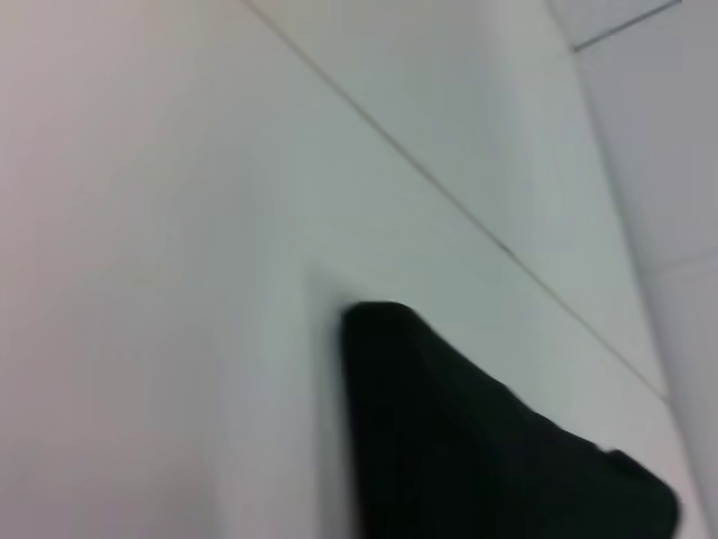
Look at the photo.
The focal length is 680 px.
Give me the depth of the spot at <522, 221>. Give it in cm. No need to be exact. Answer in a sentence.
The spot at <522, 221> lies at roughly 52 cm from the camera.
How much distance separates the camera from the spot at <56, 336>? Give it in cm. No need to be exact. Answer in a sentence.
In this image, the depth of the spot at <56, 336> is roughly 16 cm.
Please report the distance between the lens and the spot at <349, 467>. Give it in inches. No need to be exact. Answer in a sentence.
In this image, the depth of the spot at <349, 467> is roughly 9 in.
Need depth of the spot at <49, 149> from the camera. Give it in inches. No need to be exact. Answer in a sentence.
The camera is separated from the spot at <49, 149> by 7 in.
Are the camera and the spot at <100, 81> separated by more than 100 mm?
Yes.
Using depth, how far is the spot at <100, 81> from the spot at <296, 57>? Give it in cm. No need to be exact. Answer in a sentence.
In the real scene, the spot at <100, 81> and the spot at <296, 57> are separated by 12 cm, point to point.
